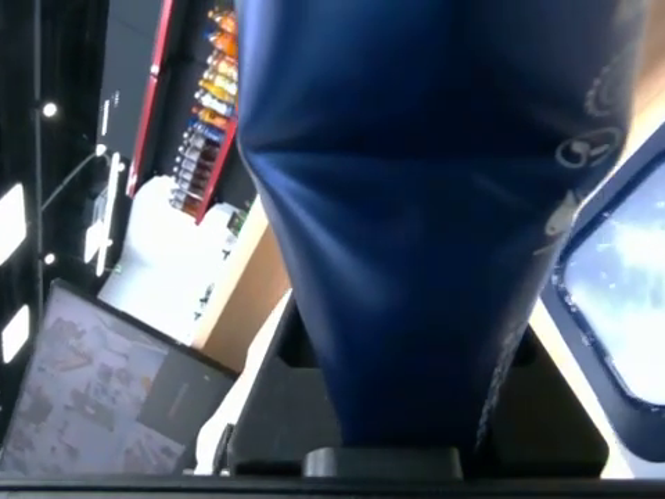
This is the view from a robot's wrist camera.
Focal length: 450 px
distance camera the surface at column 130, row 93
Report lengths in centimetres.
About 209.0 cm.
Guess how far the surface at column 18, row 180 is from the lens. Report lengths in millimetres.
About 3732 mm.
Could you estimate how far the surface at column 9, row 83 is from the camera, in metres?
About 3.317 m.
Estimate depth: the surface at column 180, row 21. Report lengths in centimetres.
About 181.7 cm.
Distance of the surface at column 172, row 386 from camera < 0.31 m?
No.
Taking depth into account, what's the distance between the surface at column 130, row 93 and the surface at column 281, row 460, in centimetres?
About 233.2 cm.
